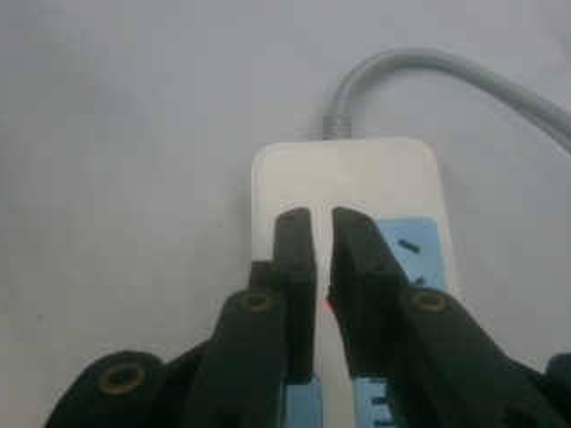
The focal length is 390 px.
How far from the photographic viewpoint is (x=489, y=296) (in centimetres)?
15.9

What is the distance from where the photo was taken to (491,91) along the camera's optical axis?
18.8 cm

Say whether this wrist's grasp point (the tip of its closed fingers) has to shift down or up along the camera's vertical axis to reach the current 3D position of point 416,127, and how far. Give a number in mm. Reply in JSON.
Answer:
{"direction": "up", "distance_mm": 47}

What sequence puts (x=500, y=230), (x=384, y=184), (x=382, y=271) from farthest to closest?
(x=500, y=230) → (x=384, y=184) → (x=382, y=271)

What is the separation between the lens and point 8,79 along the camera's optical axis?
195 mm

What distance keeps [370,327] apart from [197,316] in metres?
0.105

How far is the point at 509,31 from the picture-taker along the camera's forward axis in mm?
198

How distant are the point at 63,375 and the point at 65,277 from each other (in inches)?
1.55

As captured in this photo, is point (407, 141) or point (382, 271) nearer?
point (382, 271)

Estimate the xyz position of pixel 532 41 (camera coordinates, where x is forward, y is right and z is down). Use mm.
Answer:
(196, 126, -88)

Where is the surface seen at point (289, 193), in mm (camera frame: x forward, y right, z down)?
(144, 2, -8)

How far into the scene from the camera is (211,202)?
6.85 inches

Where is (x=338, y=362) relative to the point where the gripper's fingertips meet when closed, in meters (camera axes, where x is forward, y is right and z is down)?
(0.013, 0.008, 0.042)

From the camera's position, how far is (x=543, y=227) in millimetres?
167

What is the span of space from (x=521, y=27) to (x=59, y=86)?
0.779 ft

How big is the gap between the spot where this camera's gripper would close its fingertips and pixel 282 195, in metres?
0.036

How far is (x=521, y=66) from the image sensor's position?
0.628 ft

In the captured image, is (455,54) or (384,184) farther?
(455,54)

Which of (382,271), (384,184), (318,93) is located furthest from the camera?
(318,93)

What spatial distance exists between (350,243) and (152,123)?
0.462ft

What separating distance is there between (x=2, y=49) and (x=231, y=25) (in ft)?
0.392

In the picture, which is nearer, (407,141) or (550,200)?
(407,141)

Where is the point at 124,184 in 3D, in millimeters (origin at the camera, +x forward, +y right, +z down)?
(177, -74, -14)

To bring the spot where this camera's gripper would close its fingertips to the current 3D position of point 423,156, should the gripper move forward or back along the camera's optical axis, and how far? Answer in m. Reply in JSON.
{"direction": "forward", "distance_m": 0.035}

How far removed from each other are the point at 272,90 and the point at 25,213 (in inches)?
5.01

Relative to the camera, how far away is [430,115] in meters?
0.184

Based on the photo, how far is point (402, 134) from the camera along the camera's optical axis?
182 millimetres
